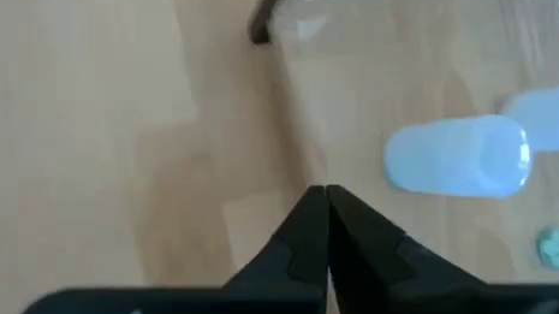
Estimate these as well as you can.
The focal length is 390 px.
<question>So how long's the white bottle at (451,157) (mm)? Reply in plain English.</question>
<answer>Judging from the image, the white bottle at (451,157) is about 65 millimeters long.</answer>
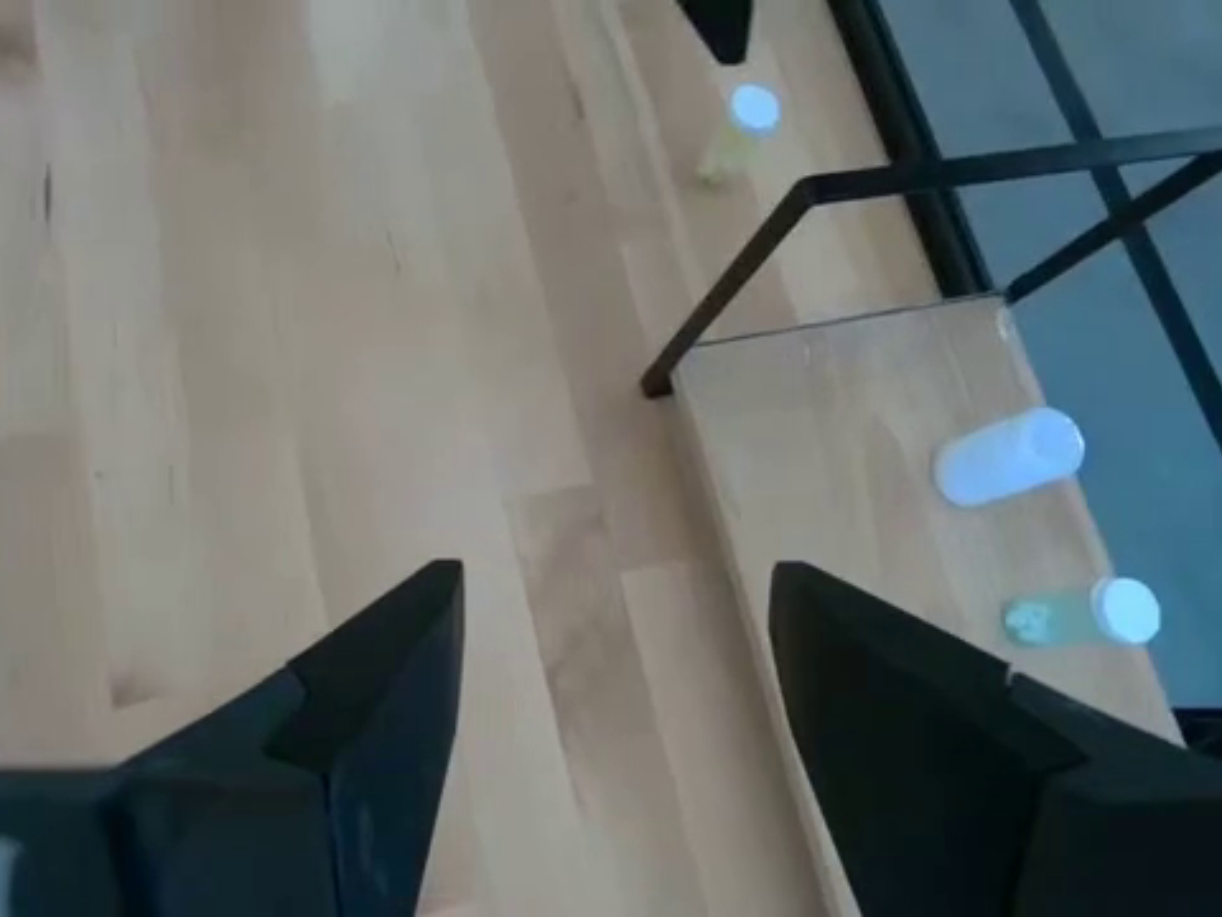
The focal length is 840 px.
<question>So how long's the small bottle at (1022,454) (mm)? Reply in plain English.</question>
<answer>Judging from the image, the small bottle at (1022,454) is about 65 millimeters long.</answer>
